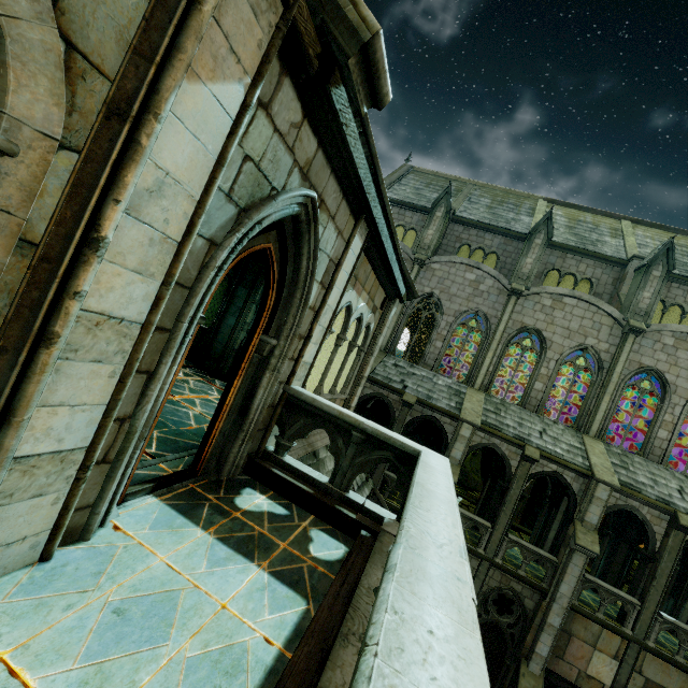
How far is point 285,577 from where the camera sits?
2988mm

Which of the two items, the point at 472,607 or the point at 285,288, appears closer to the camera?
the point at 472,607

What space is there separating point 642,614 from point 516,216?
77.9ft

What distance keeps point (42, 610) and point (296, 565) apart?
6.13ft

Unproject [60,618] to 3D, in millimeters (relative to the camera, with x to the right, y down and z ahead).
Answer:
(-1588, 1540, 1929)

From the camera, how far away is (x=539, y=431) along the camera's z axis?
17.4 m

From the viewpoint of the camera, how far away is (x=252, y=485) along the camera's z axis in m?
4.35

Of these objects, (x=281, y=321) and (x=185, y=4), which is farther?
(x=281, y=321)

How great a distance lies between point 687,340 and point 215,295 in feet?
191

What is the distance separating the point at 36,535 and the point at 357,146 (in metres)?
4.16

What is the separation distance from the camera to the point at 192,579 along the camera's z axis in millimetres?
2561

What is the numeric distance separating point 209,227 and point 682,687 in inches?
911

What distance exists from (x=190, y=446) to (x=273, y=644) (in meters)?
3.24

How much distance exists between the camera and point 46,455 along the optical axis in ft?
6.51

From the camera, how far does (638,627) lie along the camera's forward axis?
1416 cm

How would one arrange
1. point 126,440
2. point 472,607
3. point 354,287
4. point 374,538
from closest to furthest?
point 472,607 → point 126,440 → point 374,538 → point 354,287

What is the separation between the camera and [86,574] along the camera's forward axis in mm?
2248

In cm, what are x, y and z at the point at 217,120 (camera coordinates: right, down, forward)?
(-80, -140, 217)

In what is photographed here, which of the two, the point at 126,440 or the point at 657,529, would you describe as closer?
the point at 126,440

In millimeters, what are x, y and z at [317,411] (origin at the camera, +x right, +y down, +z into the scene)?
(-357, 912, 4668)

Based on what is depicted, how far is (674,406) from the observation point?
57.2 feet

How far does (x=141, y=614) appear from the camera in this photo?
2.14m

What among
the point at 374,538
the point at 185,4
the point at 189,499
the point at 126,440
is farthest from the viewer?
the point at 374,538
